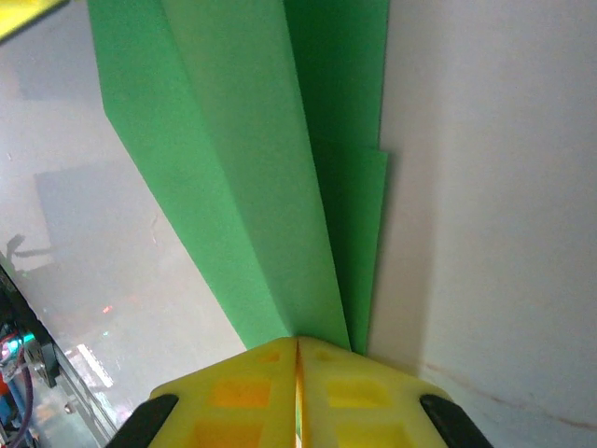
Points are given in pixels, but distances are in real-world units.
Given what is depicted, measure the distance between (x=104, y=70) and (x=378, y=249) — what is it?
0.094 m

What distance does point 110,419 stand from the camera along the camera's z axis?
263 millimetres

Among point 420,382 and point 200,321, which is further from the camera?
point 200,321

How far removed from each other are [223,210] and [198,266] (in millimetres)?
28

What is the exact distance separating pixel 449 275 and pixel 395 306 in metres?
0.013

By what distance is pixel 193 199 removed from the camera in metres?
0.096

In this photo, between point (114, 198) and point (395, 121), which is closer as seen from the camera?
point (395, 121)

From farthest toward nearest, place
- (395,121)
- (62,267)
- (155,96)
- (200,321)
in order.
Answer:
1. (62,267)
2. (200,321)
3. (155,96)
4. (395,121)

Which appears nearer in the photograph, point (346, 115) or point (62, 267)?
point (346, 115)

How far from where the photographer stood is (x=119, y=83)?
10.2cm

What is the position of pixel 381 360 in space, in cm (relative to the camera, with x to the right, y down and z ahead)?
(1.8, 2.9, 7.8)

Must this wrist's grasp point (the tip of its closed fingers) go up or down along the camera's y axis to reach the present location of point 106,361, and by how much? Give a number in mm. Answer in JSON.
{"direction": "down", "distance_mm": 51}

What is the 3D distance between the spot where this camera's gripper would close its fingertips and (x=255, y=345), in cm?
1.7

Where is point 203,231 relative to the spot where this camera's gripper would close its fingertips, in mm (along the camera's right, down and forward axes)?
(-26, -32, 4)

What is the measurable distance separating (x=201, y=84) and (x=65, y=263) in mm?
195

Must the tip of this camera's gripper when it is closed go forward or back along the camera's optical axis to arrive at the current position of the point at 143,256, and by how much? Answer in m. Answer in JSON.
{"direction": "forward", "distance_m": 0.046}

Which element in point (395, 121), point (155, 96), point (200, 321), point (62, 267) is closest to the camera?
point (395, 121)

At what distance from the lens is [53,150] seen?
16.9 cm

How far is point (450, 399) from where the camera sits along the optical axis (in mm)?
63

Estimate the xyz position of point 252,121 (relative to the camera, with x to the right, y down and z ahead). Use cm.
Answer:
(-0.8, -1.9, 6.7)

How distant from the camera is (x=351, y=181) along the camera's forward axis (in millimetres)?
66

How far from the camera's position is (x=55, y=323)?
0.944 ft

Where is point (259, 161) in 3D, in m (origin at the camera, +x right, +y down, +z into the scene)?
(-0.007, -0.012, 0.070)

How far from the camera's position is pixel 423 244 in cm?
6.3

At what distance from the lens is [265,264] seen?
82mm

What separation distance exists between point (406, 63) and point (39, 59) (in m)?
0.159
